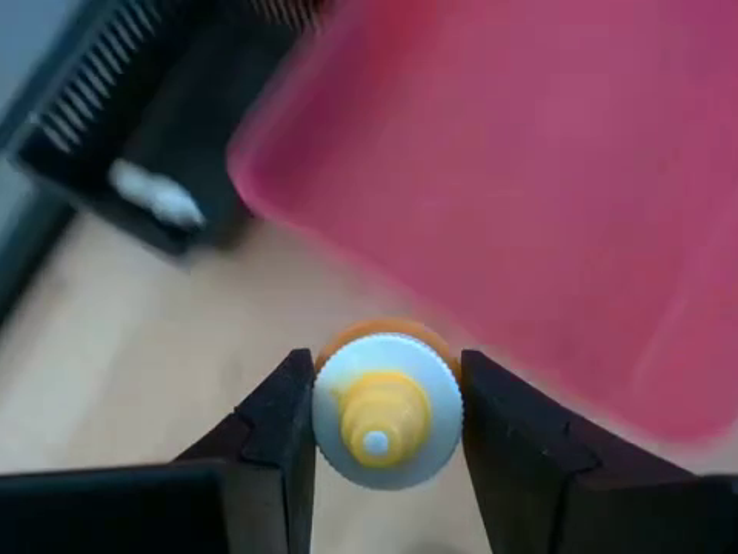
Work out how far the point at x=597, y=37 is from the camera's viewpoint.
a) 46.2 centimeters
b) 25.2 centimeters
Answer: b) 25.2 centimeters
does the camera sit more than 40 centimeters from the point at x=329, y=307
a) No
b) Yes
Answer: a) No
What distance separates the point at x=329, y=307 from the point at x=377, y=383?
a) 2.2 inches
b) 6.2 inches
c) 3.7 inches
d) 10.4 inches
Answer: b) 6.2 inches
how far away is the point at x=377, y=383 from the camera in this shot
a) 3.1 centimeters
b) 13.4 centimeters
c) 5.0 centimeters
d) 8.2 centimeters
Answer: d) 8.2 centimeters
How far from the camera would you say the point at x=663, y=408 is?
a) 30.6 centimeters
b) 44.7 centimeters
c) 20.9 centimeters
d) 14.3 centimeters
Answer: c) 20.9 centimeters
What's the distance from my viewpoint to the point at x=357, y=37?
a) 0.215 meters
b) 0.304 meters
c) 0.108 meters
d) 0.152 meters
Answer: a) 0.215 meters
